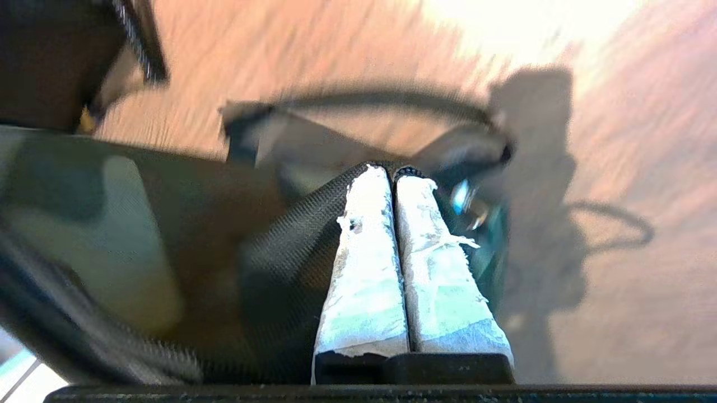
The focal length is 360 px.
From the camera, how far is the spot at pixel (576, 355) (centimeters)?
39.4 centimeters from the camera.

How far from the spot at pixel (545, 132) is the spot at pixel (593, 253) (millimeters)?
130 millimeters or so.

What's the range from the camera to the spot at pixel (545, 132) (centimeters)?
Around 32.0 centimeters.

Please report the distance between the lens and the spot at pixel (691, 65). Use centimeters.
The spot at pixel (691, 65) sits about 26.7 centimeters away.

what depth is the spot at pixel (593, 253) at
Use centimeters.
About 34.5 centimeters.

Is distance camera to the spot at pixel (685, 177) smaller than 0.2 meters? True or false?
False.

